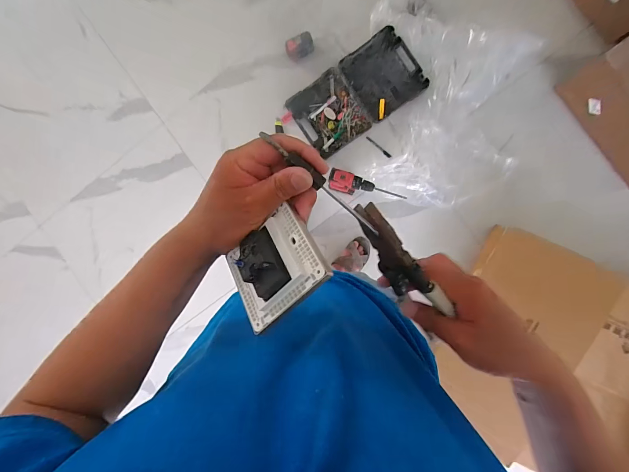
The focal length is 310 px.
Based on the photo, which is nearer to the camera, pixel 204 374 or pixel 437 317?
pixel 204 374

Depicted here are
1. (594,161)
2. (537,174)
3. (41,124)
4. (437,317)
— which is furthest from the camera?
(41,124)

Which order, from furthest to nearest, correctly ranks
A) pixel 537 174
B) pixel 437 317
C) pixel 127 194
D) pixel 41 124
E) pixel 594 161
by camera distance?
pixel 41 124, pixel 127 194, pixel 537 174, pixel 594 161, pixel 437 317

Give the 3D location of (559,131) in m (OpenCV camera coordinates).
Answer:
(0.987, -0.420, 1.257)

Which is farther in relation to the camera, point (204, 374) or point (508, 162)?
point (508, 162)

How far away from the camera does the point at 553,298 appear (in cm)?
120.2

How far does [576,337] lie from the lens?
1.156 m

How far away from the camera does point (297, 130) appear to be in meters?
1.326

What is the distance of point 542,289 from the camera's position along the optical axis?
123.2 cm

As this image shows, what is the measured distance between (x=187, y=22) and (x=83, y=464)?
174.7cm

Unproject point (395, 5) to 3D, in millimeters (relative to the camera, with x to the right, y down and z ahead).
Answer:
(330, -937, 1270)

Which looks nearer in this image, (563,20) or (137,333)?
(137,333)

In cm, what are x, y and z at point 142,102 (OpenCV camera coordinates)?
(-76.7, -59.6, 139.0)

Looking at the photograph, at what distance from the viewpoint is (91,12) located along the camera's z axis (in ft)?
4.544

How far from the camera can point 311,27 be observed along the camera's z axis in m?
1.317

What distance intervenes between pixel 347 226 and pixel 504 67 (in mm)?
918

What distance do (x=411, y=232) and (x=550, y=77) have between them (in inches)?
34.28

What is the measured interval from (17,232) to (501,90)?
2.336 m

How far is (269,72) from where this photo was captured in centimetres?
135.7

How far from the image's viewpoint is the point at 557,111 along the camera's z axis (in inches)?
50.25

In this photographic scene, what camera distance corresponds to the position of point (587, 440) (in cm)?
27.3

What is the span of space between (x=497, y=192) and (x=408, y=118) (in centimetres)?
48.8

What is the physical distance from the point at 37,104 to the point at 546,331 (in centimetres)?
273.0
